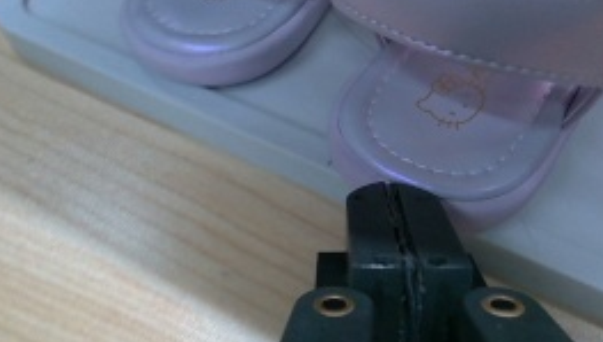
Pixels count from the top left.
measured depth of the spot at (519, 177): 0.111 metres
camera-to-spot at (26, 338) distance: 0.120 metres
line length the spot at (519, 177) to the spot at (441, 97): 0.027 metres
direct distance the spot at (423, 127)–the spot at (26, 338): 0.103 metres
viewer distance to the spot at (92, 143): 0.152 metres
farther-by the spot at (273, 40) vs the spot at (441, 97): 0.031 metres
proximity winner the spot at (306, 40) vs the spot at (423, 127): The spot at (423, 127)
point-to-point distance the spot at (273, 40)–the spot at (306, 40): 0.021 metres
